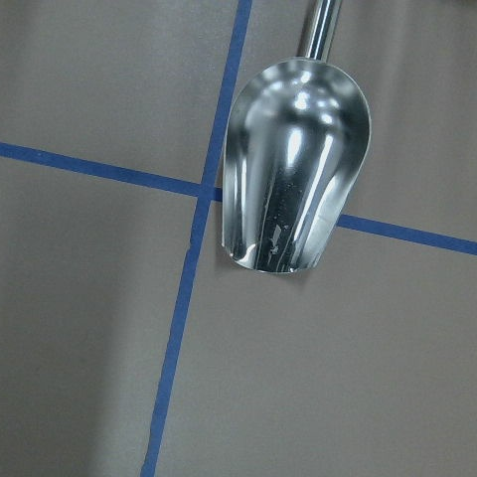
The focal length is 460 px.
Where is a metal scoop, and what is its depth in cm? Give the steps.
Location: (297, 136)
Edges: (228, 127), (368, 143)
Apparent span = √((368 − 228)² + (143 − 127)²) = 141 px
True span ≈ 9.4 cm
Depth = focal length × true span / apparent span = 460 × 9.4 / 141 = 30.7 cm
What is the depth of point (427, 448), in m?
0.349
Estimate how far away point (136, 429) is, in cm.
33.4
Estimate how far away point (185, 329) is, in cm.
33.7
